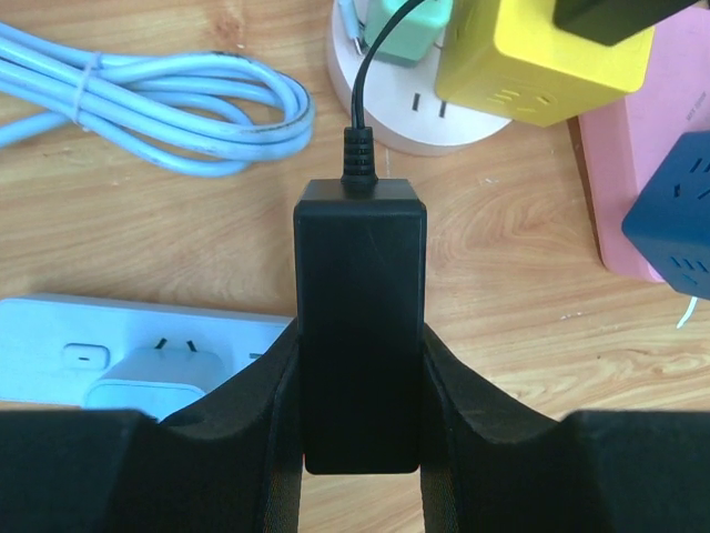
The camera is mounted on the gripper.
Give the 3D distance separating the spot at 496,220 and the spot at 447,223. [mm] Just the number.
27
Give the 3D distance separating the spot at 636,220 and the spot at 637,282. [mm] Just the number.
69
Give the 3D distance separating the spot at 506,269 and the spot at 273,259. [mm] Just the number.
123
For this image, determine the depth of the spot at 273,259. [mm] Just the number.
239
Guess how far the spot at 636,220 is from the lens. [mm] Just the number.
215
